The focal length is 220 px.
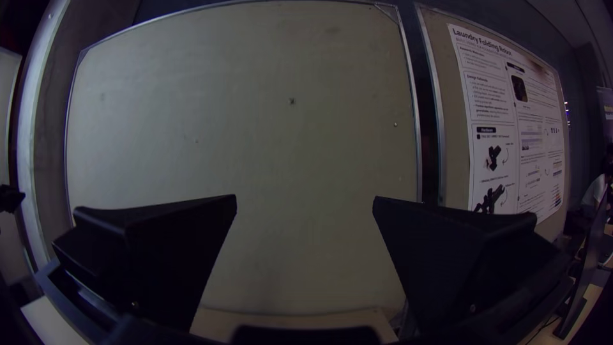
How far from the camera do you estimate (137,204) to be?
57.4 centimetres

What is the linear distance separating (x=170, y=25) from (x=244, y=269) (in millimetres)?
897

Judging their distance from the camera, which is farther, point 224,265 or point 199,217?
point 224,265

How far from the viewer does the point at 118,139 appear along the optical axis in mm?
587

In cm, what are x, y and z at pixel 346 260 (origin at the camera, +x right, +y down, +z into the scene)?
(12.1, 34.1, 57.8)

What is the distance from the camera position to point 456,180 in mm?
580

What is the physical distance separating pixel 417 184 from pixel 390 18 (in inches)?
22.63

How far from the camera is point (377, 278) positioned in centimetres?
57.4

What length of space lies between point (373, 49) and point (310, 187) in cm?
46.9

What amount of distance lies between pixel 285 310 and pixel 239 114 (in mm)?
633

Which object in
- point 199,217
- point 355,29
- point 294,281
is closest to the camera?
point 199,217

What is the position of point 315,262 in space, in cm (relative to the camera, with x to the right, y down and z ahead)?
(2.8, 34.0, 57.7)

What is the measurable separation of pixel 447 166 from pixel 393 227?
642 millimetres

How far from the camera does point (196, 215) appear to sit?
7.1 centimetres

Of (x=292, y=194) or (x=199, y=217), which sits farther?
(x=292, y=194)

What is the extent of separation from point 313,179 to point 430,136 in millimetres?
381

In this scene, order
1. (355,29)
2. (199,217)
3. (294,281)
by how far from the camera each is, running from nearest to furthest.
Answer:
(199,217)
(294,281)
(355,29)

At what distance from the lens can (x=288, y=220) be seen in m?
0.586

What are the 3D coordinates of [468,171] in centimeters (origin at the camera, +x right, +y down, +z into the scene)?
(54.3, 8.6, 58.1)

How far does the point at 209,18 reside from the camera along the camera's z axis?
62.7 centimetres

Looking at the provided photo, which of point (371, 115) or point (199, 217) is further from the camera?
point (371, 115)

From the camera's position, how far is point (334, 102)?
24.12 inches

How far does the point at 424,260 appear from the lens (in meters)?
0.062
